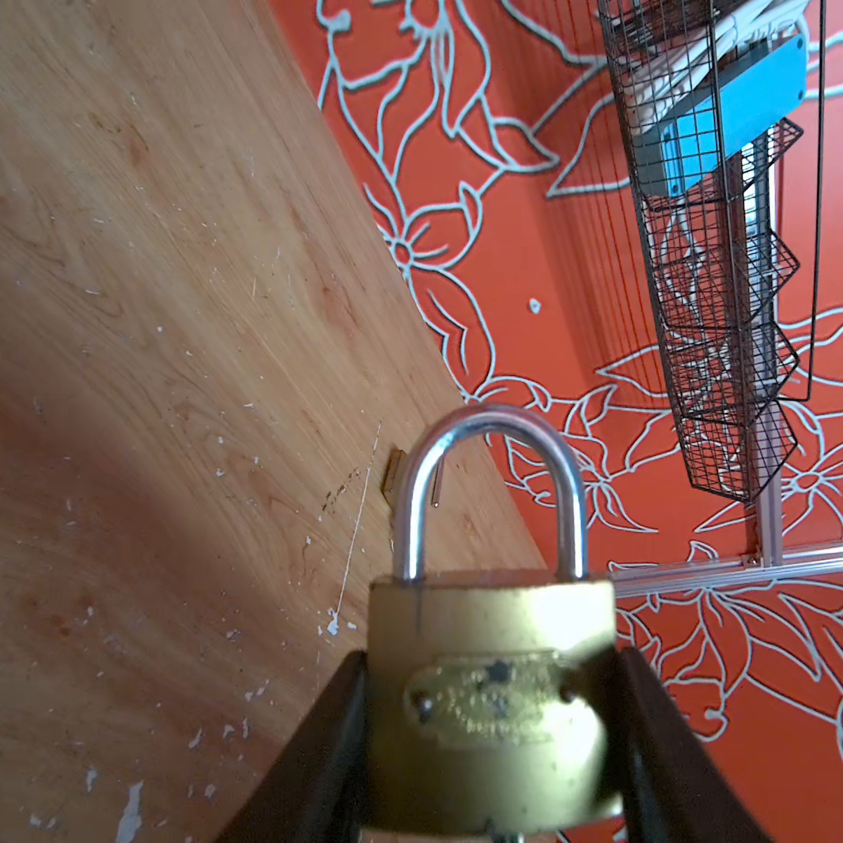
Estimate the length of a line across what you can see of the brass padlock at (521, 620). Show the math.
Physical span ≈ 4.6 cm
Opposite edges: (368, 619), (614, 622)
Span in pixels = √((614 − 368)² + (622 − 619)²) = 246 px
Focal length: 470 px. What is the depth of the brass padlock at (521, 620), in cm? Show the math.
Depth = focal length × physical span / span in pixels = 470 × 4.6 / 246 = 8.8 cm
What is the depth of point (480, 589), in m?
0.085
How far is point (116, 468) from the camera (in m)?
0.217
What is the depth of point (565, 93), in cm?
46.8
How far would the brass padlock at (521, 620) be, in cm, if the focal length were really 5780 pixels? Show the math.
Depth = focal length × physical span / span in pixels = 5780 × 4.6 / 246 = 108.1 cm
